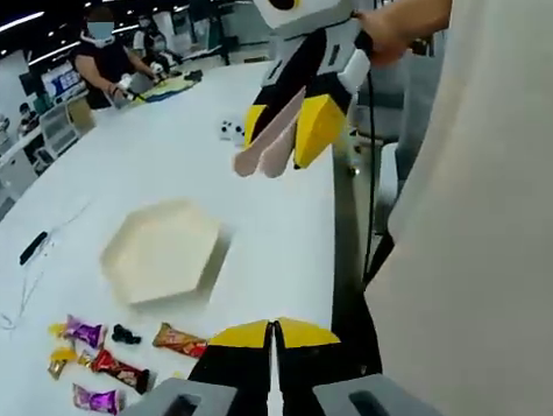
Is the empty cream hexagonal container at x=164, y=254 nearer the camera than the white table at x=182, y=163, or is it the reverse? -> the empty cream hexagonal container
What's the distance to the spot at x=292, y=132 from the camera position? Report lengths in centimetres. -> 15.4 cm
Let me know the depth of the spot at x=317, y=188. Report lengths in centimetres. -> 45.9 cm
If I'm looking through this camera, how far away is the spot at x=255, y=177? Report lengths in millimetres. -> 501 mm
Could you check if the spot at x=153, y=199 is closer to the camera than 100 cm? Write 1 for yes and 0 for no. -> 1
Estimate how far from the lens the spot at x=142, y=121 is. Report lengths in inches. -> 35.0 in
